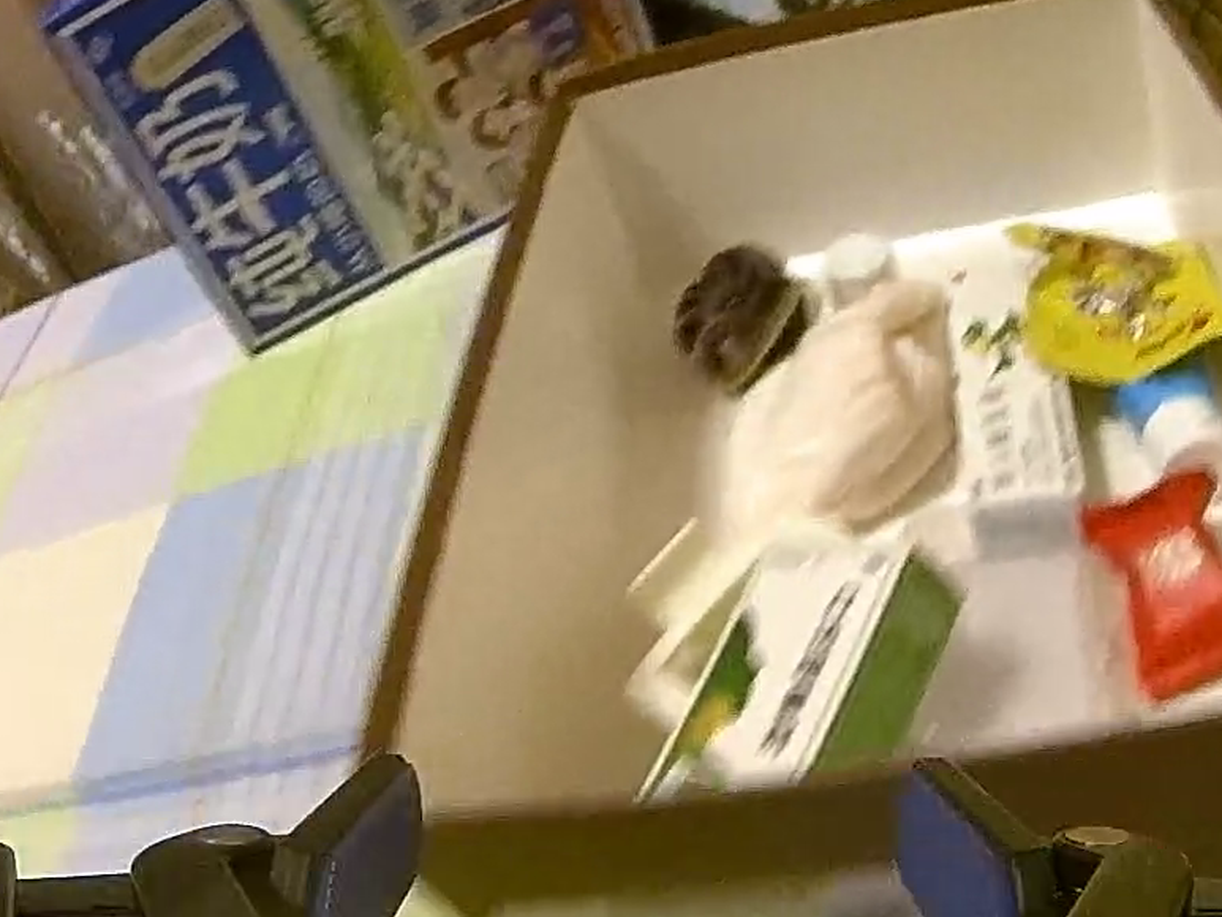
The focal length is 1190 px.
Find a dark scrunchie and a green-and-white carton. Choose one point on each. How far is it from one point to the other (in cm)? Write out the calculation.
Dark scrunchie: at (737, 323), depth ≈ 45.6 cm
Green-and-white carton: at (805, 671), depth ≈ 31.5 cm
Gap across the image ≈ 11.4 cm
Depth gap = 45.6 − 31.5 = 14.1 cm
Straight-line distance = √(gap across the image² + depth gap²) = √(11.4² + 14.1²) = 18.1 cm
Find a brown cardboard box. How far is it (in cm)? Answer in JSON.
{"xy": [1135, 791], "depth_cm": 21.4}
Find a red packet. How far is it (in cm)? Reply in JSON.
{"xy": [1184, 584], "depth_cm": 32.7}
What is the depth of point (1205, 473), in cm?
34.4
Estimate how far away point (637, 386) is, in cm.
48.9
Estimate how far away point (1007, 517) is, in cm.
37.1
